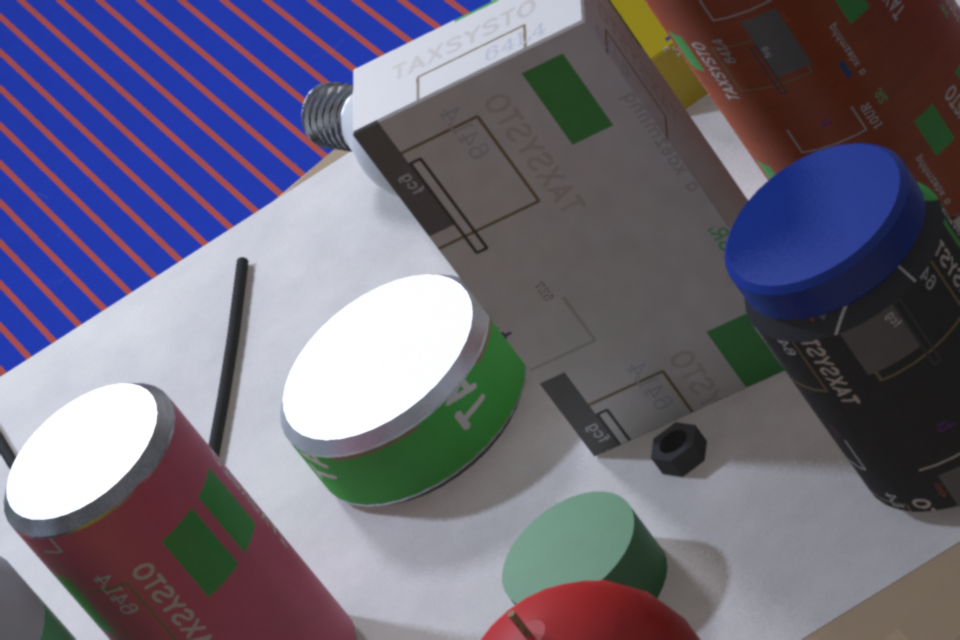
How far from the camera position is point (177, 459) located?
1427mm

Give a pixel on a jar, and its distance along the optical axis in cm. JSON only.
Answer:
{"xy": [862, 312], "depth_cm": 133.2}

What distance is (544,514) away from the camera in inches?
57.36

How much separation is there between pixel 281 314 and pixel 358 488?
147mm

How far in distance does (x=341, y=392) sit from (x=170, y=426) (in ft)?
0.420

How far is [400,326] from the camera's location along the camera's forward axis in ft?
5.102

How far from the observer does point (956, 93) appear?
1.468 metres

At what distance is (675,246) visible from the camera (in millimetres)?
1447

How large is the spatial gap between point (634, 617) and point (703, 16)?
21.6 centimetres

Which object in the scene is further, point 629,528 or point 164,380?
point 164,380

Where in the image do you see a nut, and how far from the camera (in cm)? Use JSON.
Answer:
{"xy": [679, 449], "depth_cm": 146.7}

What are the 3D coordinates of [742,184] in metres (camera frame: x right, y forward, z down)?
(0.093, 1.569, -0.048)

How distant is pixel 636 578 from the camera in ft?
4.676

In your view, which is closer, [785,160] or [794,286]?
[794,286]

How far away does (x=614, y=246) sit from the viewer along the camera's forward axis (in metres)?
1.446

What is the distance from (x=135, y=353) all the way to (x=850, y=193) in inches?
17.20

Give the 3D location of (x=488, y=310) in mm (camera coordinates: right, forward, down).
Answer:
(3, 1462, -3)

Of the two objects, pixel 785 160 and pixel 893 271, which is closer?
pixel 893 271

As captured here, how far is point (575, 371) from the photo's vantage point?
58.22 inches
